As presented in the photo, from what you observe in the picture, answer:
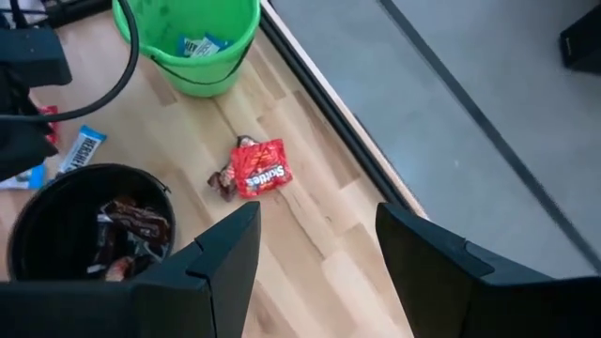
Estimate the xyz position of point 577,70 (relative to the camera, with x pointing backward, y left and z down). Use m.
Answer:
(-1.778, -1.640, -0.565)

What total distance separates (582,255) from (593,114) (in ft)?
2.734

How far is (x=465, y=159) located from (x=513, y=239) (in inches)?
16.70

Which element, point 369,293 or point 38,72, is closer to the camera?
point 38,72

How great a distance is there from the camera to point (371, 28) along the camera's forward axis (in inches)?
65.20

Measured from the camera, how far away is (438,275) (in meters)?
0.070

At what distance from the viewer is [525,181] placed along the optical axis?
150.6 cm

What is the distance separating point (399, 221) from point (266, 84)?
17.39 inches

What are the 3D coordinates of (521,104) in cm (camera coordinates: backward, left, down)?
(-165.0, -121.4, -34.0)

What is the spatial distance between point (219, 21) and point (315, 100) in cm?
18.7

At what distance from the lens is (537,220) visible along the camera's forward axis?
4.755 ft

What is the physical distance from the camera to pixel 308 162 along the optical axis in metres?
0.465

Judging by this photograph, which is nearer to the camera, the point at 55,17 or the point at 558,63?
the point at 55,17

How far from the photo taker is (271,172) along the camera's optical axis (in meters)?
0.440

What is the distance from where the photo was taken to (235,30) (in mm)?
449

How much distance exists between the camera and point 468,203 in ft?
4.653

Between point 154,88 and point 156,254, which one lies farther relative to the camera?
point 154,88
